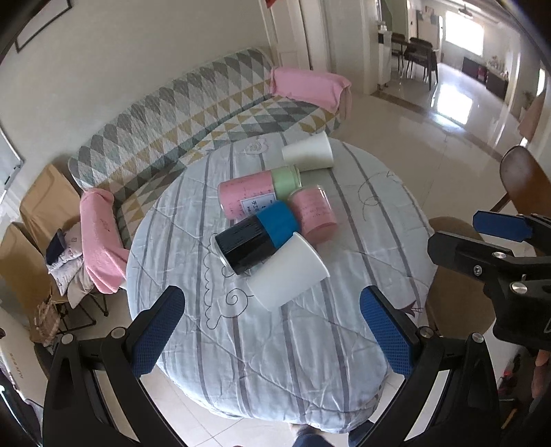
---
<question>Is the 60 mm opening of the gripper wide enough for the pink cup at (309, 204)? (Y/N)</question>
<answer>Y</answer>
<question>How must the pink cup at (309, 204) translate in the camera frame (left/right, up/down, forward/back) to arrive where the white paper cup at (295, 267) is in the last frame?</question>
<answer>25 mm to the left, 78 mm down, 52 mm back</answer>
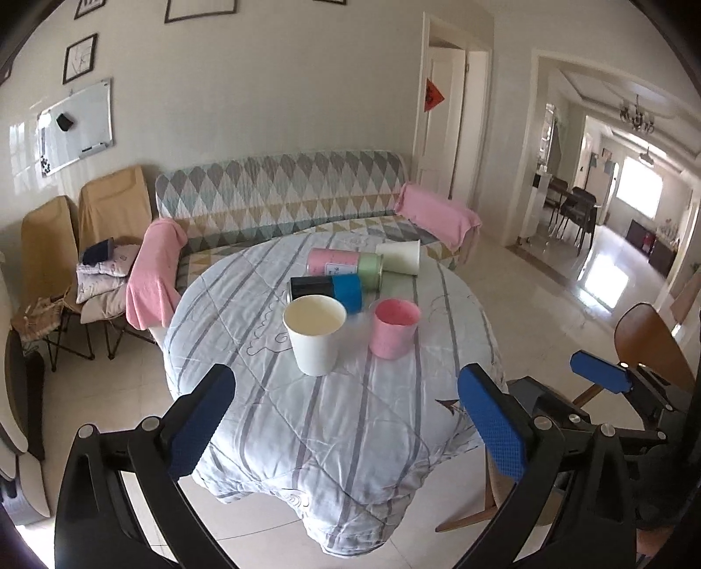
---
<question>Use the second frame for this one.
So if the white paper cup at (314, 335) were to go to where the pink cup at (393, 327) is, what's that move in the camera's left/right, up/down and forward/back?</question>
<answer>92 mm to the right, 2 mm up, 41 mm forward</answer>
